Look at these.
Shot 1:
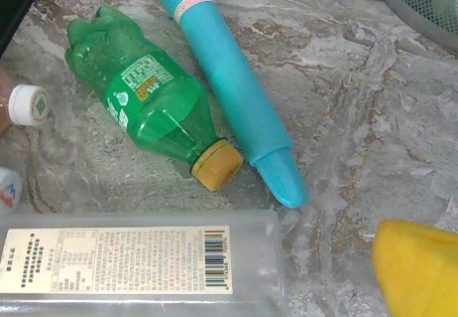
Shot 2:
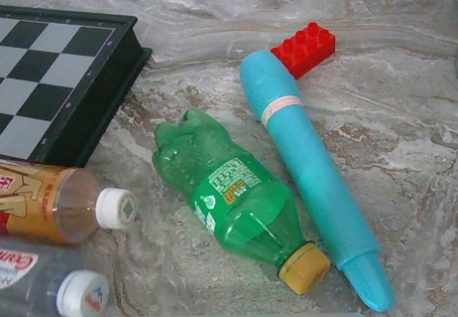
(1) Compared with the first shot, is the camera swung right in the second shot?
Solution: no
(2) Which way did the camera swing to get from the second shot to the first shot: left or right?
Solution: right
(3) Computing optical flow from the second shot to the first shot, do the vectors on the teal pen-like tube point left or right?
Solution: left
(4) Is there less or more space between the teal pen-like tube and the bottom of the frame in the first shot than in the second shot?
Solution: more
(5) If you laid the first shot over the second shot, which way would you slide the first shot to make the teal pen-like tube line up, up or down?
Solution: down
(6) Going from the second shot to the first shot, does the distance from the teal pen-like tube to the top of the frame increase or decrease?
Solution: decrease
